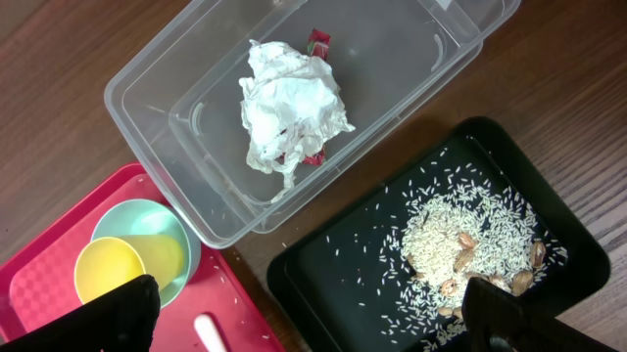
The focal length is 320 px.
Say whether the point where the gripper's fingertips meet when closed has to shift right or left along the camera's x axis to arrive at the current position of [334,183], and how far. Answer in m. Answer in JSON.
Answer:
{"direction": "right", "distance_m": 0.027}

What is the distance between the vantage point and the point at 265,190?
35.9 cm

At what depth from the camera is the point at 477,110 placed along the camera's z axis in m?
0.332

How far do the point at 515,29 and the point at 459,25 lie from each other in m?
0.059

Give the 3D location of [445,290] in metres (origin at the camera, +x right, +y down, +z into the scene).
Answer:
(0.139, 0.120, 0.326)

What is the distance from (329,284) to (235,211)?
5.11 inches

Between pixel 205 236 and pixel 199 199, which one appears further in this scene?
pixel 199 199

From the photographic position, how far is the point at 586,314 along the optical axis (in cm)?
31.1

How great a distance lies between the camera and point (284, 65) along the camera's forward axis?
0.308 m

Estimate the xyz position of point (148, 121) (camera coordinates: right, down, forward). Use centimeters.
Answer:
(-16.1, -5.3, 31.4)

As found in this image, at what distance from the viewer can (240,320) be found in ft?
1.181

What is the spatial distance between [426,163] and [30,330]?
1.728 feet

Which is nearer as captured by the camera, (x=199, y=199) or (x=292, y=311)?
(x=199, y=199)

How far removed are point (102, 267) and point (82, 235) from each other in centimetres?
12.7

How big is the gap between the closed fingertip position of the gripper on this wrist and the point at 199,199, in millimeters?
223

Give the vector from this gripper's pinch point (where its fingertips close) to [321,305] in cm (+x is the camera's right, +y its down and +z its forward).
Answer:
(1.2, 10.9, 25.4)

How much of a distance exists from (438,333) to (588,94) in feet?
0.941

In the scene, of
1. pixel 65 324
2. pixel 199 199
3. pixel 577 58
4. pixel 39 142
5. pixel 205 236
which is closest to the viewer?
pixel 65 324

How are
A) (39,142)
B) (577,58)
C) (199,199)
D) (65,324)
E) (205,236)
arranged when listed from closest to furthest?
(65,324) → (205,236) → (199,199) → (577,58) → (39,142)

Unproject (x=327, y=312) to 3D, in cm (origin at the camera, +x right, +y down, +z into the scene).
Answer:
(1.9, 15.1, 34.7)

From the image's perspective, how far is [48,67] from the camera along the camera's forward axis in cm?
41.6

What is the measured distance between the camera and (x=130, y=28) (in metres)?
0.400

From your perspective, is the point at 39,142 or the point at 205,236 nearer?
the point at 205,236

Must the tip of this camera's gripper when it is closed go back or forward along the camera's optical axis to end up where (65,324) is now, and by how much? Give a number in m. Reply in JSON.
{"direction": "back", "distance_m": 0.031}

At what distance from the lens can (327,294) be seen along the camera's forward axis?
34.8cm

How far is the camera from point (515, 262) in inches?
12.51

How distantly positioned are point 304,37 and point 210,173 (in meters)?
0.189
